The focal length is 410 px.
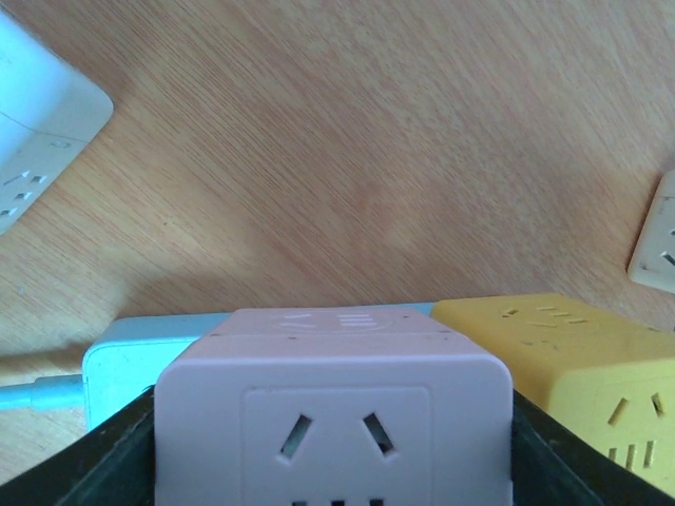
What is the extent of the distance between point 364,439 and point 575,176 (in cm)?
17.5

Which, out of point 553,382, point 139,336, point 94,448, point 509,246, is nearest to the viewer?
point 94,448

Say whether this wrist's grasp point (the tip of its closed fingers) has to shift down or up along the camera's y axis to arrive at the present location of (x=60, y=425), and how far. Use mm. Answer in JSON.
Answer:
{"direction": "down", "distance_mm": 30}

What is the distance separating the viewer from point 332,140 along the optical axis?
157 mm

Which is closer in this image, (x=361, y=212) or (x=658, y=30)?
(x=361, y=212)

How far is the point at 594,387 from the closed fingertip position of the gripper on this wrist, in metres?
0.063

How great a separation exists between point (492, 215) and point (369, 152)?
0.064 m

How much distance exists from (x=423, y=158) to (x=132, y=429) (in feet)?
0.458

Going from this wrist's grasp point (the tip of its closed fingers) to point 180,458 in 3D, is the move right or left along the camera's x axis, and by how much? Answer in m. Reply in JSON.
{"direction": "left", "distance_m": 0.026}

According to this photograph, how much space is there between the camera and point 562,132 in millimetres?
184

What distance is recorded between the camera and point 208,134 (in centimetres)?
14.5

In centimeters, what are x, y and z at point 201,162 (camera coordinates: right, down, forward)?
(-4.7, -3.1, 14.6)

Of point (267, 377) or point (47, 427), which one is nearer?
point (267, 377)

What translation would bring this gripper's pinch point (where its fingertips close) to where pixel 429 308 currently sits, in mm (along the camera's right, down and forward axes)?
(39, -10, 75)

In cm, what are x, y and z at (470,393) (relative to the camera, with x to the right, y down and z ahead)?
(2.3, 2.4, 7.0)

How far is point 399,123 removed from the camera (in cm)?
16.3

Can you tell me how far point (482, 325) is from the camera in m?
0.131

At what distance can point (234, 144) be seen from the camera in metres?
0.148

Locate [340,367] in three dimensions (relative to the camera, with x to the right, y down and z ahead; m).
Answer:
(0.001, 0.020, 0.069)

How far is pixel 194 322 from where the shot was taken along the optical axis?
14.6 centimetres

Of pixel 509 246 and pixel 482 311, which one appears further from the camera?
pixel 509 246

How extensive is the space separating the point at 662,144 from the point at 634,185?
0.024 meters

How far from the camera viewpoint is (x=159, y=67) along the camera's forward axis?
0.449 ft

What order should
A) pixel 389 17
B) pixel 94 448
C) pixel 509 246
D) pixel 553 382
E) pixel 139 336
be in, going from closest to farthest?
pixel 94 448
pixel 553 382
pixel 139 336
pixel 389 17
pixel 509 246

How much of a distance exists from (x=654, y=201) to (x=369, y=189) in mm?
147

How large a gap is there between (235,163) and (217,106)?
0.067 ft

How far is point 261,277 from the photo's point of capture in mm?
159
